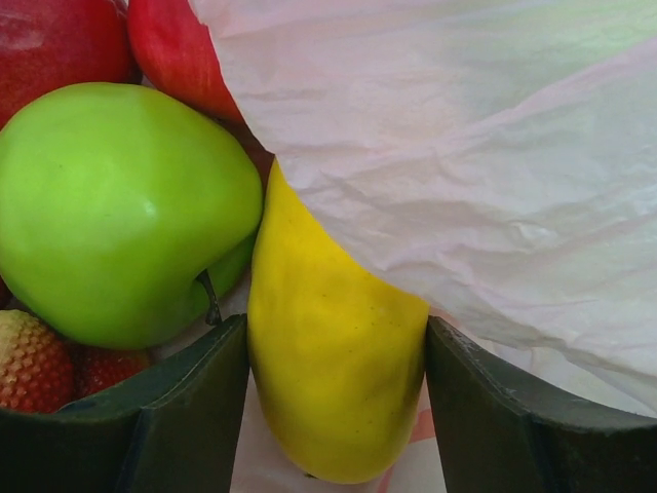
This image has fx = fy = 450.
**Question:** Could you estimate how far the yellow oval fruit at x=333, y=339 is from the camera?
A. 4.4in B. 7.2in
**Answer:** A

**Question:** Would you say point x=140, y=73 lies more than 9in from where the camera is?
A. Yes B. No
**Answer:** B

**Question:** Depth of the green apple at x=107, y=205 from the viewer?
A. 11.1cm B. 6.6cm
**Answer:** A

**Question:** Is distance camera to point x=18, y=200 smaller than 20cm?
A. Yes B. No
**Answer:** A

